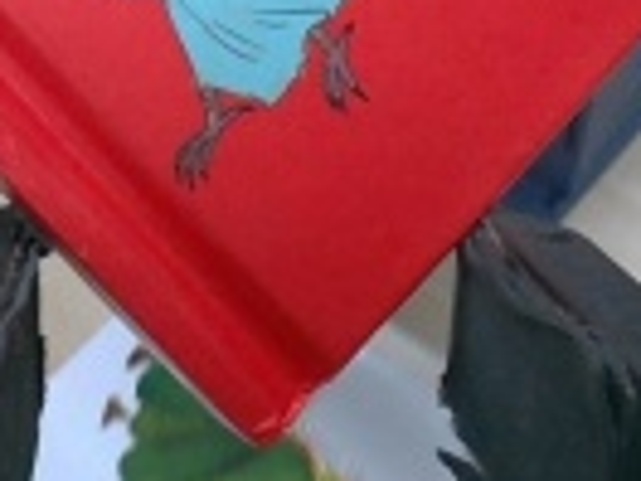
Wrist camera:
Is the point at (x=556, y=162) further away from the camera than the point at (x=386, y=240)? Answer yes or no.
Answer:
yes
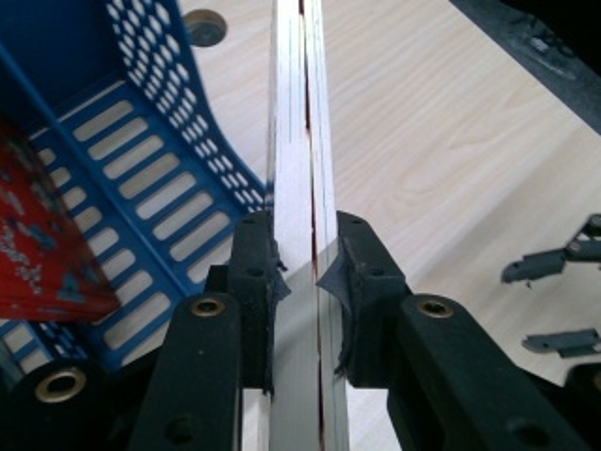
Is the point at (x=100, y=303) further away from the camera than the point at (x=461, y=57)? Answer yes or no.
Answer:
no
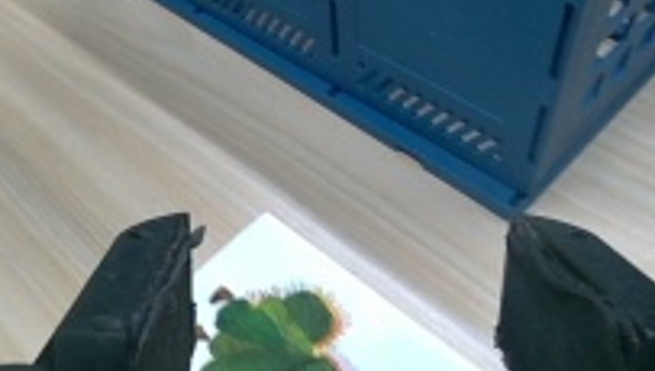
Is the point at (x=546, y=146) further away from the camera than the point at (x=146, y=17)? Answer yes or no.
Answer:
no
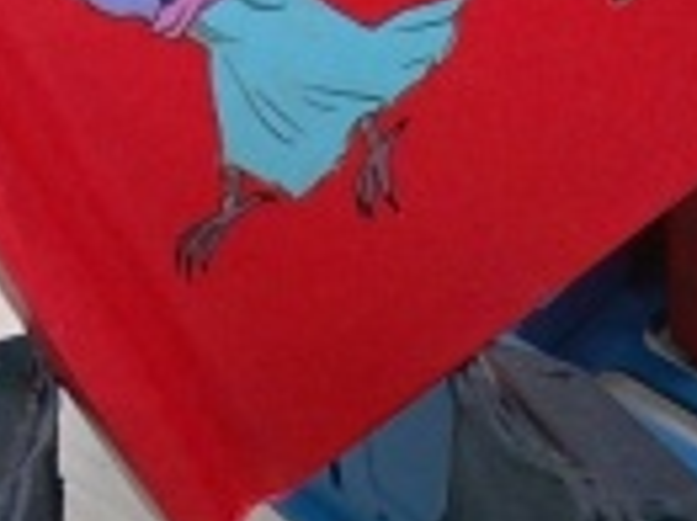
Is the point at (x=694, y=316) further away from the camera than the point at (x=162, y=39)? Answer yes or no.
Answer:
yes
